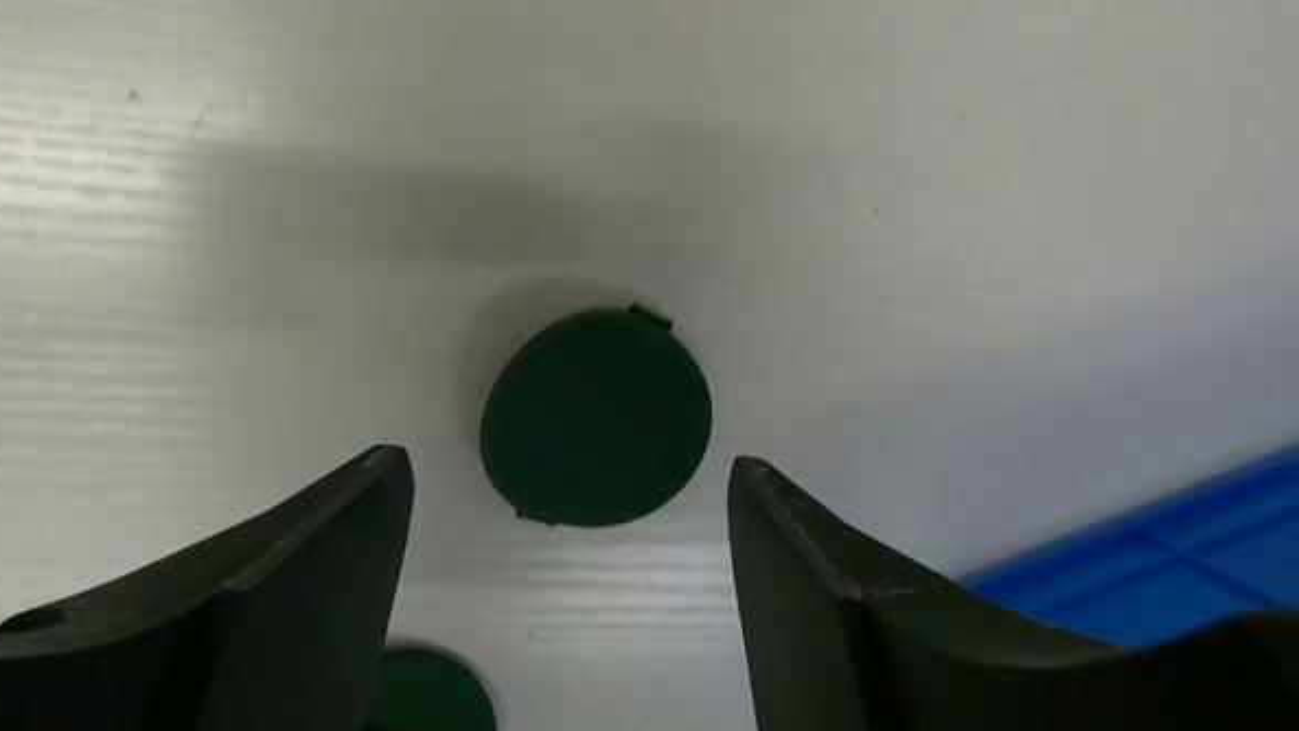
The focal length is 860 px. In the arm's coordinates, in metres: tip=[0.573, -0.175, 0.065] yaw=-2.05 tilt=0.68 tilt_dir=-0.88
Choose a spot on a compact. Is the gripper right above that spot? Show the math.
Compact: pixel (596, 416)
Spot straight below the gripper: (520, 412)
Error right in the image ≈ 0.017 m
Error up in the image ≈ -0.003 m
Image right, in the arm's axes = (cos(yaw), sin(yaw)) = (cos(-2.05), sin(-2.05)) = (-0.461, -0.887)
Image up, in the arm's axes = (-sin(yaw), cos(yaw)) = (0.887, -0.461)
Move = error right × image right + error up × image up = 0.017 × (-0.461, -0.887) + (-0.003) × (0.887, -0.461) = (-0.010, -0.014) m
Goal = tip + move = (0.573, -0.175) + (-0.010, -0.014) = (0.563, -0.189) m
Distance to move = √((-0.010)² + (-0.014)²) = 0.017 m
Lined up (within 0.02 m)? 0.017 < 0.02, so yes
